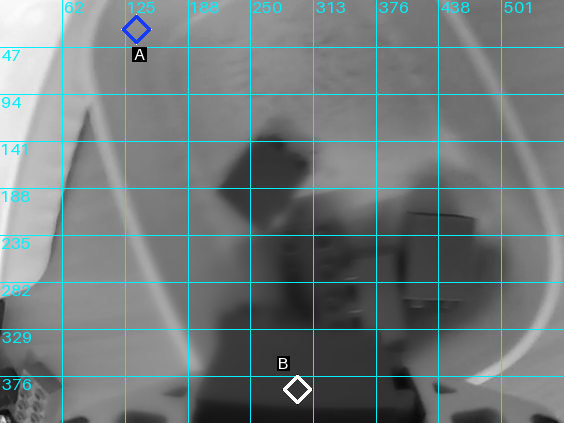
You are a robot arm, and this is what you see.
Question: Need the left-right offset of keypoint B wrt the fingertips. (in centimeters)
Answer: 0.6 to the left

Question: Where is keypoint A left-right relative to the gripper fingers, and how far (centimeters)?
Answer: 10.1 to the left

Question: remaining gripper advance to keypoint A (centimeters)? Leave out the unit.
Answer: 15.9

